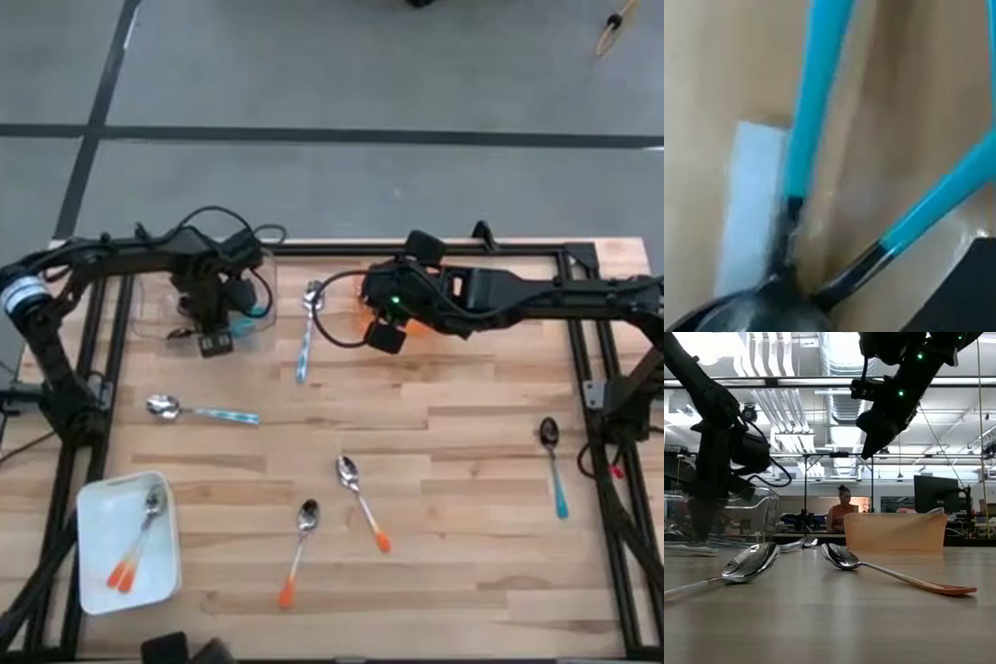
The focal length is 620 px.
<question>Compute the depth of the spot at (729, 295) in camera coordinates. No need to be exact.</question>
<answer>13 centimetres</answer>
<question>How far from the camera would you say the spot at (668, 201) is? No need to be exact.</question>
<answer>13 centimetres</answer>
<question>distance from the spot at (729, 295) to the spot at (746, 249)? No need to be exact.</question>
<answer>1 centimetre</answer>
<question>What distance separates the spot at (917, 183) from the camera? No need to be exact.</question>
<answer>12 centimetres</answer>
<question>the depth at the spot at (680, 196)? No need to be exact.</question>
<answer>13 centimetres</answer>
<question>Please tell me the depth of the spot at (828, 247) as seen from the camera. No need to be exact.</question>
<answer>13 centimetres</answer>
